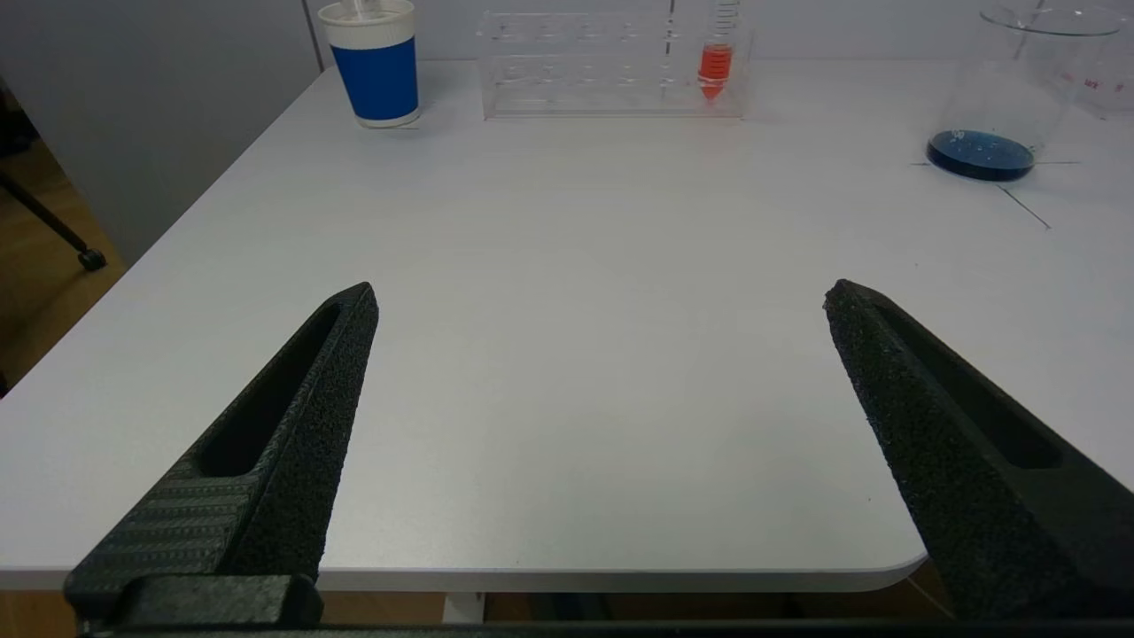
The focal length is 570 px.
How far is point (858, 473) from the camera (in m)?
0.238
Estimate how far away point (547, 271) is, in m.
0.346
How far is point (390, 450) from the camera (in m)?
0.250
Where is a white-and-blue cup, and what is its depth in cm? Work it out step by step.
Location: (372, 36)
Edges: (337, 65), (414, 61)
Size in pixels = √((414 - 337)² + (65 - 61)²) = 77 px
True size ≈ 6.4 cm
Depth = focal length × true size / size in pixels = 570 × 6.4 / 77 = 47.4 cm
